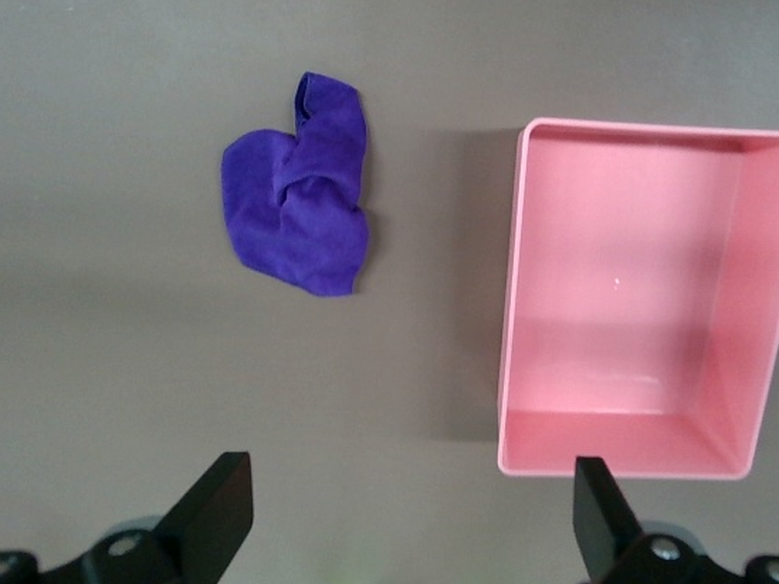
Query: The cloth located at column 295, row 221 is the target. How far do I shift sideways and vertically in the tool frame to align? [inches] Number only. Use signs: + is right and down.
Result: -5.2, -2.4
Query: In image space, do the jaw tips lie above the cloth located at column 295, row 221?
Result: no
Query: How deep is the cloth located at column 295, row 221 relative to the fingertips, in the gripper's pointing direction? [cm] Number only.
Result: 34.8
